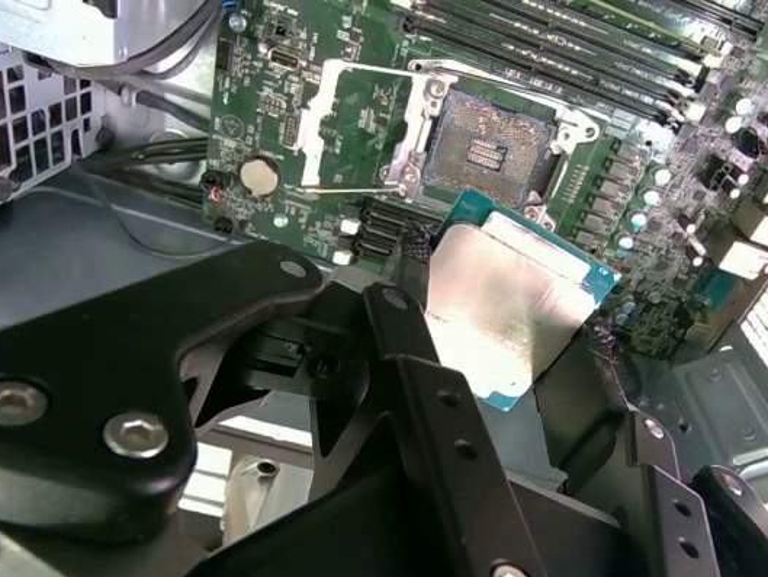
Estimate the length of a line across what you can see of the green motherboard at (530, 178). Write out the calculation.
True span ≈ 30.2 cm
Opposite edges: (206, 178), (765, 178)
Span in the image = 765 - 206 = 559 px
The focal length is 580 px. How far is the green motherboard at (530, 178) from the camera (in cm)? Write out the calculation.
Depth = focal length * true span / span in the image = 580 * 30.2 / 559 = 31.3 cm
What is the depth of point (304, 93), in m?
0.291
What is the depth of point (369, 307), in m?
0.107
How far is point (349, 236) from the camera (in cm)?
32.1
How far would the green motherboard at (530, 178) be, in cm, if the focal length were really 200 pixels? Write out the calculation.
Depth = focal length * true span / span in the image = 200 * 30.2 / 559 = 10.8 cm
